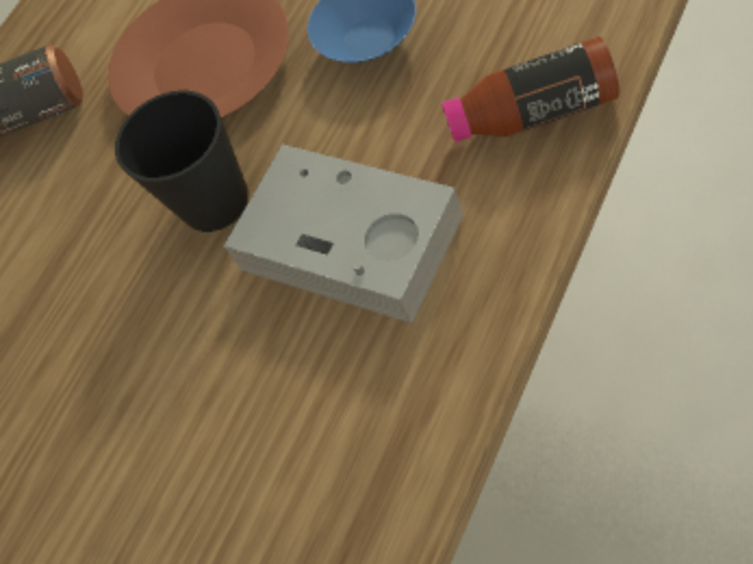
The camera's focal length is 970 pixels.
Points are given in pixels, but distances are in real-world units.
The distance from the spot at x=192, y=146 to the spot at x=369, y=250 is 17.4 cm.
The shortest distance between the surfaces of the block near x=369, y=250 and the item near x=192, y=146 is 1.9 cm.
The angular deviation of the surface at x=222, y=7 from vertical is 65 degrees.
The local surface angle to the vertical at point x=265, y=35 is 66 degrees.
